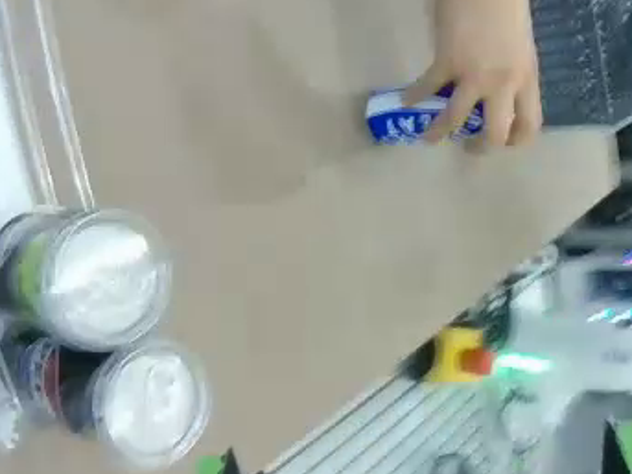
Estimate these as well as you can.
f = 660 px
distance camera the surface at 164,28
The surface at 164,28 sits about 0.446 m away.
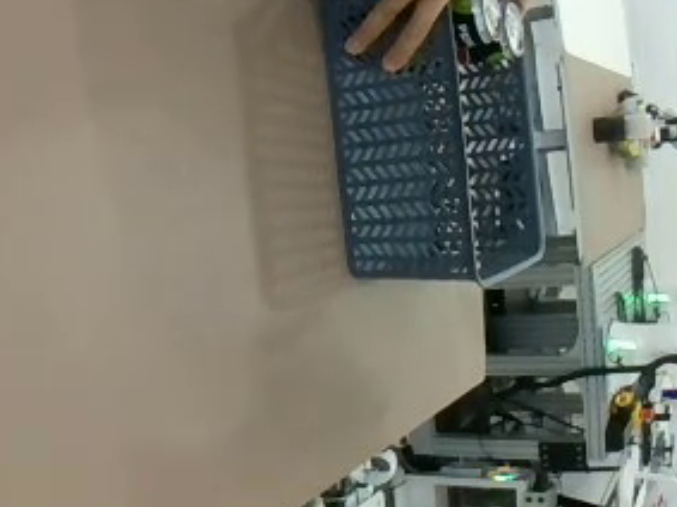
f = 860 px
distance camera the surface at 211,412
The surface at 211,412 sits about 0.603 m away.
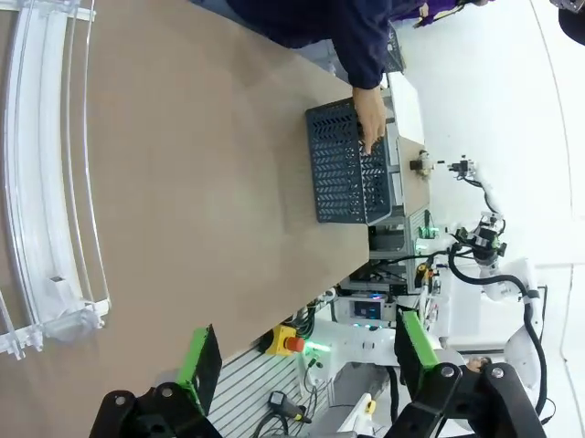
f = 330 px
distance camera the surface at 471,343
The surface at 471,343 sits about 4.196 m away.
